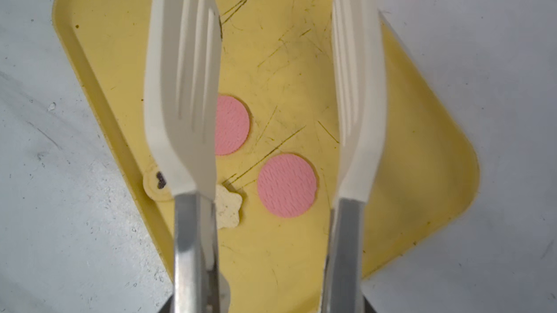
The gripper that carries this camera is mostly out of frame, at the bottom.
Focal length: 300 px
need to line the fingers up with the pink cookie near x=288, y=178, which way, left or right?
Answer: right
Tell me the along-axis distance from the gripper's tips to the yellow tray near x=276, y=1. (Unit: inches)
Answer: 7.9 inches
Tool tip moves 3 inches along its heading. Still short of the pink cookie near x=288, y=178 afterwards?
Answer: yep
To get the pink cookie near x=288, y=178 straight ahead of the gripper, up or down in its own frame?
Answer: down
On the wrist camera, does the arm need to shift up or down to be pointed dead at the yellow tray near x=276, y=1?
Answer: up
